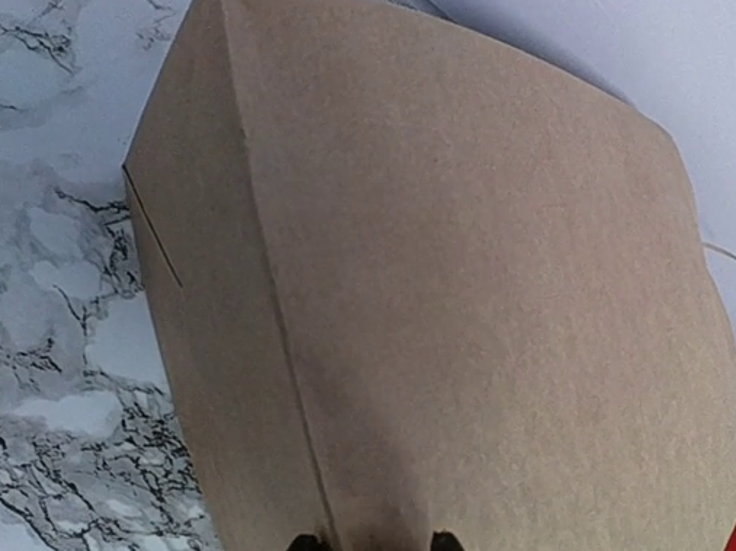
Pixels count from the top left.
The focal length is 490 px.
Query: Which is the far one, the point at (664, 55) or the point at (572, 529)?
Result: The point at (664, 55).
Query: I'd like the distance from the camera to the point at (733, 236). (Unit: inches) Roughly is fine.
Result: 15 inches.
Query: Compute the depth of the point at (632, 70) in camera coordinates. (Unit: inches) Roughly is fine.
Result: 11 inches.
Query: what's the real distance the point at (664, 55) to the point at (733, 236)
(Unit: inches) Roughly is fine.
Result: 8 inches.
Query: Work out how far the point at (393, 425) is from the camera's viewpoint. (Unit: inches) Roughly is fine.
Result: 4 inches.
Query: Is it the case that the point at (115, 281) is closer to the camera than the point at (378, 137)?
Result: Nope.
